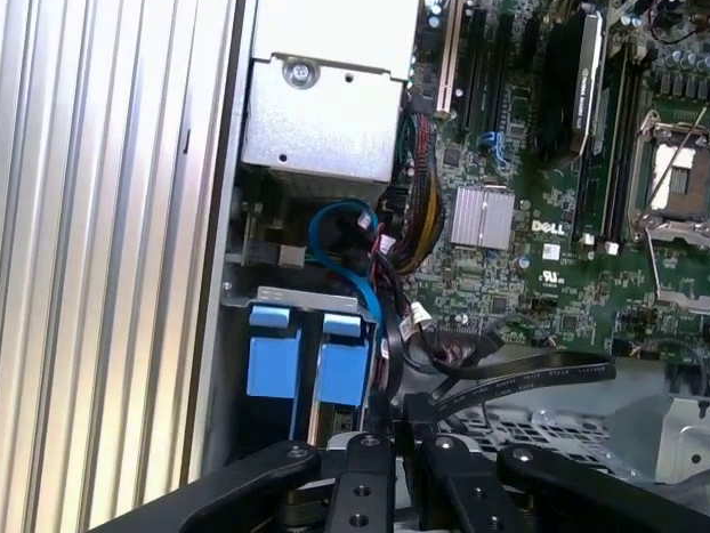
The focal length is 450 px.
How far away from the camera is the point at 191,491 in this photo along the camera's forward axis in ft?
0.302

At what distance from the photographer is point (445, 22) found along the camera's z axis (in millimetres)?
324

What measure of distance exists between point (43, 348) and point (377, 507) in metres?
0.351

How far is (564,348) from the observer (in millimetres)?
346

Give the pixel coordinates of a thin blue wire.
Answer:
[316,232]

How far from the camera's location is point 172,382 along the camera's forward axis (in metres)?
0.350

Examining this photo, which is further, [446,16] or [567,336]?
[567,336]

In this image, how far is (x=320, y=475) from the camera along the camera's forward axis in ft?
0.361

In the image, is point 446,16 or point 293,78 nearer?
point 293,78

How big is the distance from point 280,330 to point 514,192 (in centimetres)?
22.2

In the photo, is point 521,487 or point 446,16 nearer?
point 521,487

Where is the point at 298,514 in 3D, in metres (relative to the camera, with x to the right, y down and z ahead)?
(-0.013, 0.057, 0.103)

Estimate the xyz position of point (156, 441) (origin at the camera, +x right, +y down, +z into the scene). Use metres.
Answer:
(-0.154, 0.136, 0.349)

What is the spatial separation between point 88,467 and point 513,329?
344 millimetres

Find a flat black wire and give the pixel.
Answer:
(531, 374)

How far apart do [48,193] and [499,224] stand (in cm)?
33.7

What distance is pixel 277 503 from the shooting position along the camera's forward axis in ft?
0.338

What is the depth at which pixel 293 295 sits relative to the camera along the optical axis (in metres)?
0.195

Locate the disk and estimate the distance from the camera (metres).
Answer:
(343, 364), 0.198 metres

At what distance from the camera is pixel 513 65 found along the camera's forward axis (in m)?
0.335
